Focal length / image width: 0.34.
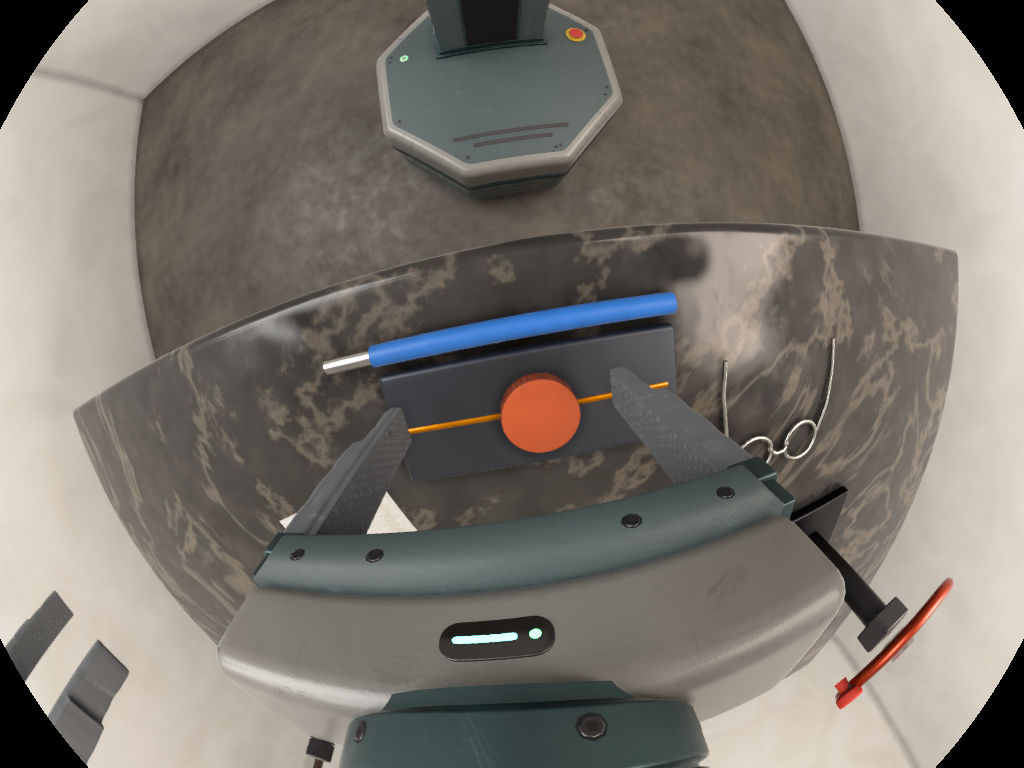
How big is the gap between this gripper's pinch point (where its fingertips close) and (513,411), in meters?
0.02

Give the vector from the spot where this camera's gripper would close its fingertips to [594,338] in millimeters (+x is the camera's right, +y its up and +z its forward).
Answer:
(59, 45, 24)

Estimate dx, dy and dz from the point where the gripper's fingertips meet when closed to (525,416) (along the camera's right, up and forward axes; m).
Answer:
(0.012, -0.008, 0.021)

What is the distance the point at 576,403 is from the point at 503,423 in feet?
0.17

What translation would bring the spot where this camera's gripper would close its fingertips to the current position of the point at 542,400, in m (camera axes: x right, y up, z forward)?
(0.023, 0.003, 0.018)

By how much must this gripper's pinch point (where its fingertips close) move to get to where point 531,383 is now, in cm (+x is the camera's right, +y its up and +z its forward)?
(1.5, 1.4, 1.4)

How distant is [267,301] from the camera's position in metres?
0.92

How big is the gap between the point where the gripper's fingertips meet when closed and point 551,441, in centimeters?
4.8

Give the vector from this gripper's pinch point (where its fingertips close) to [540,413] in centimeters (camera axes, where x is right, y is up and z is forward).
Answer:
(2.2, -0.6, 2.1)

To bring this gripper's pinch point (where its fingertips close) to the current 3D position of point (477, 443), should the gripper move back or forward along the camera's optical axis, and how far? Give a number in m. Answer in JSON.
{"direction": "forward", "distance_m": 0.044}

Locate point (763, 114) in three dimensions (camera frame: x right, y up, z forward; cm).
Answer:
(92.5, 99.1, 74.3)

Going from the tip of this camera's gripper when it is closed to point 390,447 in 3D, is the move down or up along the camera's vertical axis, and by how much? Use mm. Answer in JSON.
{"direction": "down", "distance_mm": 21}

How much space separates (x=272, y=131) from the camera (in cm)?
73.5

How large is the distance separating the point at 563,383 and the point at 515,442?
0.05 m

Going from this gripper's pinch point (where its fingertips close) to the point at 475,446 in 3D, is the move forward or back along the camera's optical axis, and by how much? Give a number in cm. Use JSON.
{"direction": "forward", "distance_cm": 4.5}

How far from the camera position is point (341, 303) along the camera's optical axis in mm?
229

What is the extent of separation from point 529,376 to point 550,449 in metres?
0.05

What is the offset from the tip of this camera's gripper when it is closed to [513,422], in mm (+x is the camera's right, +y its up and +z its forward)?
(4, -12, 22)

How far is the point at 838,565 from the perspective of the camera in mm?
246

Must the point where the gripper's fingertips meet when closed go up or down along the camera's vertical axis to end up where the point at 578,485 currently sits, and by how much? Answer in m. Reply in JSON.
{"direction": "down", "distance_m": 0.072}
